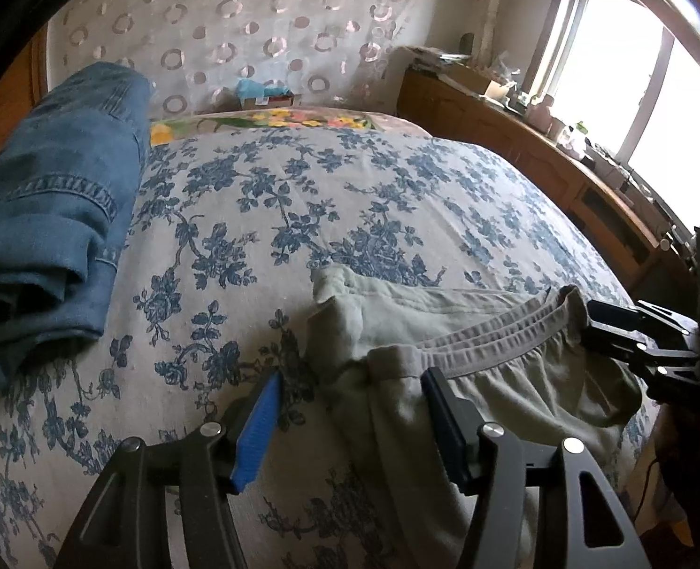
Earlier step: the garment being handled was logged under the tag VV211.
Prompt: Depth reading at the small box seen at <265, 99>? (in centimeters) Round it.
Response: 132 cm

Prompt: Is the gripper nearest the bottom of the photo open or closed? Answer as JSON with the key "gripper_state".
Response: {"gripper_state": "open"}

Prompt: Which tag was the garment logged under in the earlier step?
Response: The garment was logged under the tag VV211.

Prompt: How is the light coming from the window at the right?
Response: It is very bright, so the window panes look washed out to white.

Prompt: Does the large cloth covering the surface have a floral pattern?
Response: Yes, the cloth has a floral pattern.

